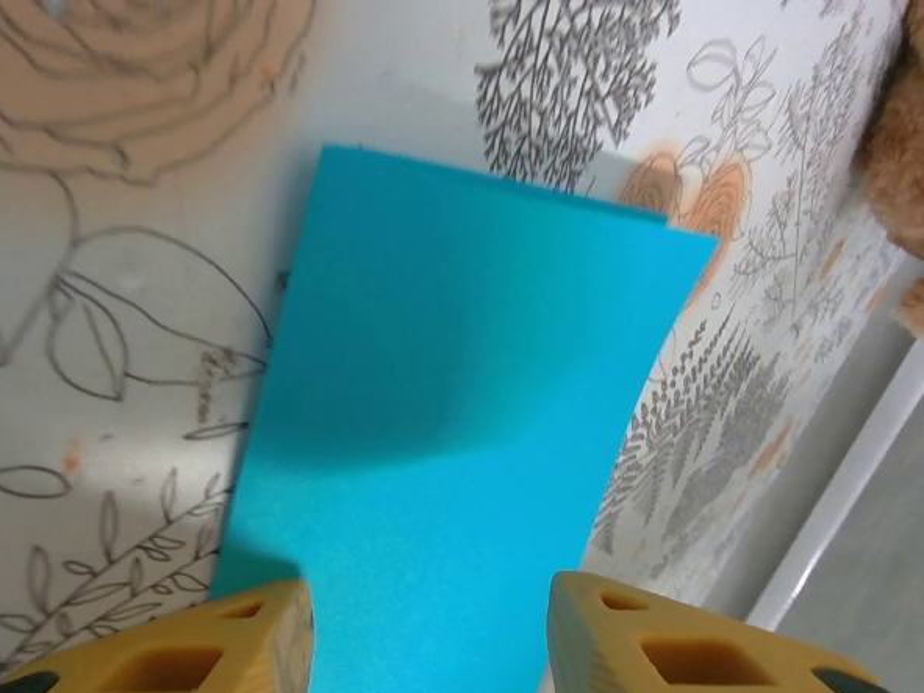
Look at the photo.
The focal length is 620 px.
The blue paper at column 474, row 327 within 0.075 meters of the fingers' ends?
Yes
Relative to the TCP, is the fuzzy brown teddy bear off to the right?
Yes
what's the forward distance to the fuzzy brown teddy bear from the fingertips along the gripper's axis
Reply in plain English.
Still 0.150 meters.
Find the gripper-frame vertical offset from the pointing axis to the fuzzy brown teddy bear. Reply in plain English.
Target offset 0.054 meters up.
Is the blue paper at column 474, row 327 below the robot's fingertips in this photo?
No.
